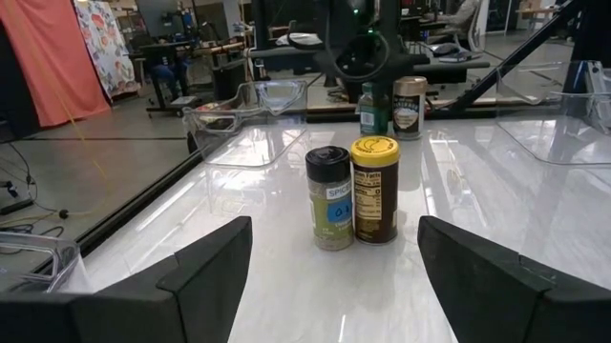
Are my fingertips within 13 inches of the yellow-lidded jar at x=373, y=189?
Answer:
yep
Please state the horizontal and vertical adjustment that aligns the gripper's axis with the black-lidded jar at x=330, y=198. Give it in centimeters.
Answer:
Move 1.2 centimeters to the right and 7.2 centimeters down.
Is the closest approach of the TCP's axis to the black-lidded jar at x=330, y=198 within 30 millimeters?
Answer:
nope
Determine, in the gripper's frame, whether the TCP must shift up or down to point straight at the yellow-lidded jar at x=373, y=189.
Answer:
Move the gripper down.
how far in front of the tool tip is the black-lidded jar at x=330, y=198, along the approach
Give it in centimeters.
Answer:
18.3 centimeters more.
